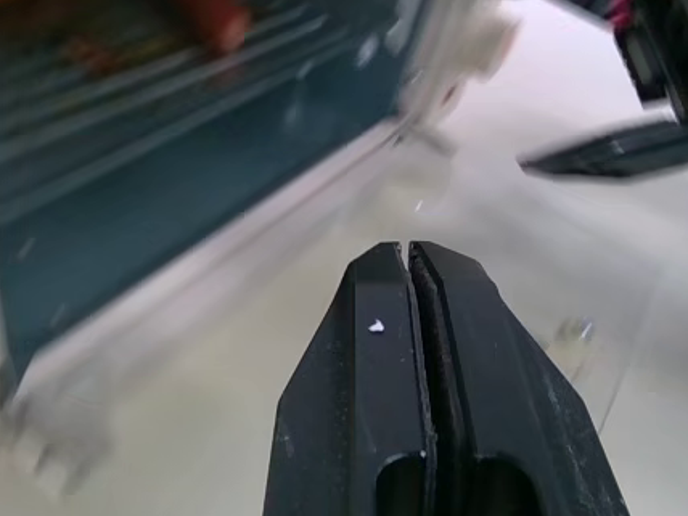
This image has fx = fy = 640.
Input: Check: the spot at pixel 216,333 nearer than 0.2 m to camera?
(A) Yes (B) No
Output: (B) No
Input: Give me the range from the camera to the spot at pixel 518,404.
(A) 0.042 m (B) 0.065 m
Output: (B) 0.065 m
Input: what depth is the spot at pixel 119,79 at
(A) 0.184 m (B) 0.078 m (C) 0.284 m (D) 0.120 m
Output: (C) 0.284 m
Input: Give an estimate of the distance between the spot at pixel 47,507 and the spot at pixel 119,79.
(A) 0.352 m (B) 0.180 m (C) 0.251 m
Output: (B) 0.180 m
